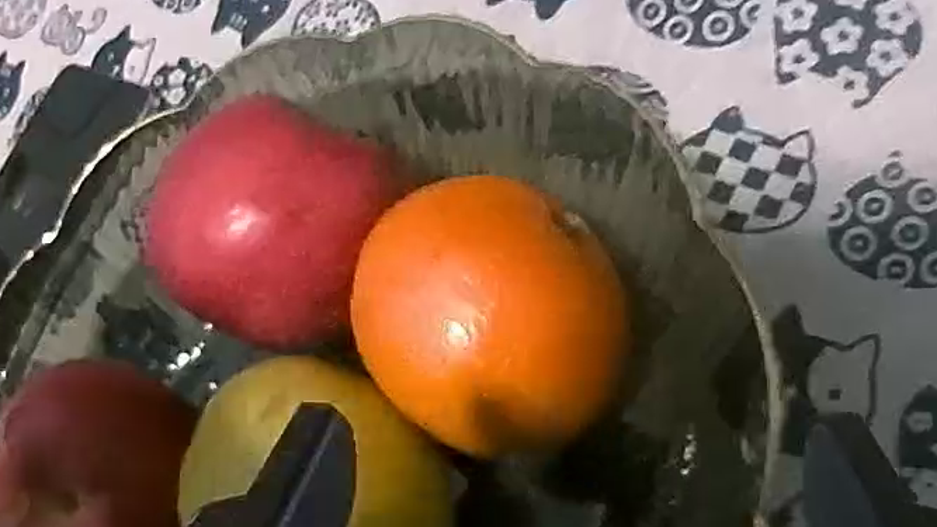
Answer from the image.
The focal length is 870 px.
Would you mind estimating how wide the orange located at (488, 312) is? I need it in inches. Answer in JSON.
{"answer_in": 2.5}

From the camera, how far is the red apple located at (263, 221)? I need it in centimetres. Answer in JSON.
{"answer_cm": 20.0}

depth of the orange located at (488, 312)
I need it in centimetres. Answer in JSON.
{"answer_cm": 17.4}

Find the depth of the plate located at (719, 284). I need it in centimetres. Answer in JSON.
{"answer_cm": 17.0}

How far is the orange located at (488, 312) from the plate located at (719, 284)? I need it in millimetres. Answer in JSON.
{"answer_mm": 47}

